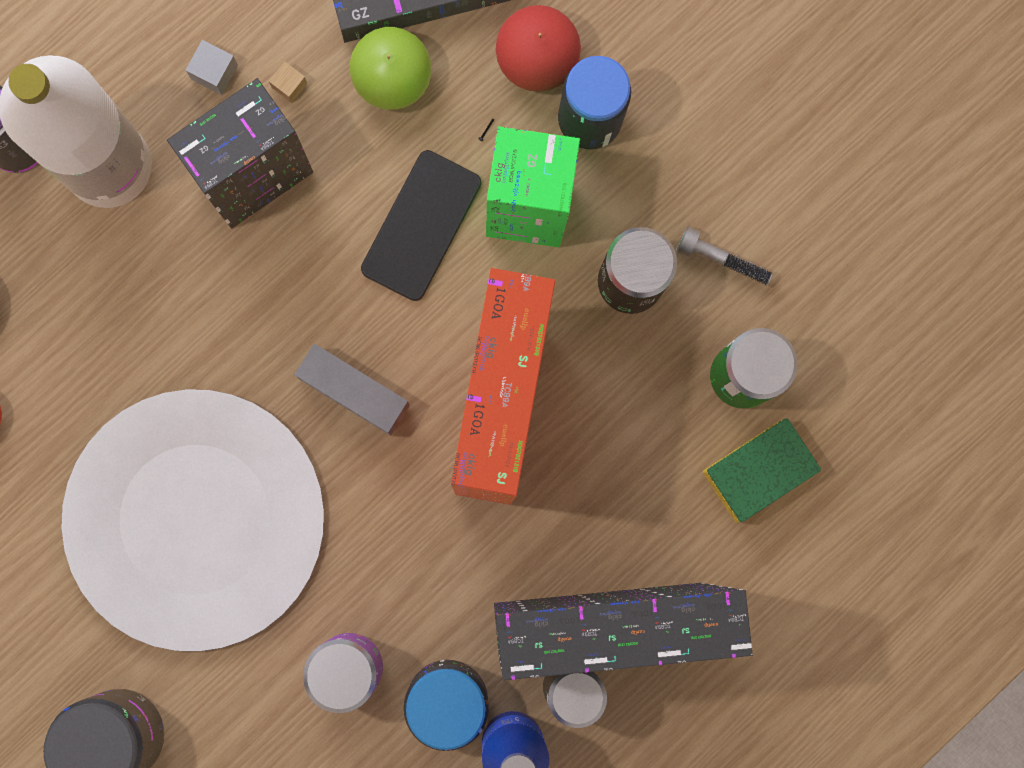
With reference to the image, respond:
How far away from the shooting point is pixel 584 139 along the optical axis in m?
1.695

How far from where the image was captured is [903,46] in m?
1.755

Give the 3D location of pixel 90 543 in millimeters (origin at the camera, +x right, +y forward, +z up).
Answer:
(-408, 1682, -154)

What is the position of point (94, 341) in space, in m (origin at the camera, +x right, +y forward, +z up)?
(-0.411, 1.711, 0.042)

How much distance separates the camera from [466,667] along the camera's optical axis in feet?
5.384

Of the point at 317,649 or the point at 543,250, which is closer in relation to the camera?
the point at 317,649

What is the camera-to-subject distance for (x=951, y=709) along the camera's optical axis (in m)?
1.694

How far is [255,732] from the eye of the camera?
1.679 metres

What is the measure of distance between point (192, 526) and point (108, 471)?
0.320ft

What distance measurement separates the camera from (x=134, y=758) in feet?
5.077

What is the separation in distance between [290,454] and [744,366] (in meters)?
0.448

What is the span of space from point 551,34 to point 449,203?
19.3 centimetres

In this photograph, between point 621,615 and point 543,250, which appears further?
point 543,250

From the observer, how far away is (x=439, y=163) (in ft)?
5.663

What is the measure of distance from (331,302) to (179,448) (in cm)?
20.6

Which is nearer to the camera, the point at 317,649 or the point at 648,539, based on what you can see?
the point at 317,649

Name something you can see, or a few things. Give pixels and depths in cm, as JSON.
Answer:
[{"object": "jar", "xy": [446, 705], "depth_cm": 158.8}, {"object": "block", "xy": [211, 67], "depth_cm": 170.4}]

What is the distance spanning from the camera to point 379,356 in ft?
5.628
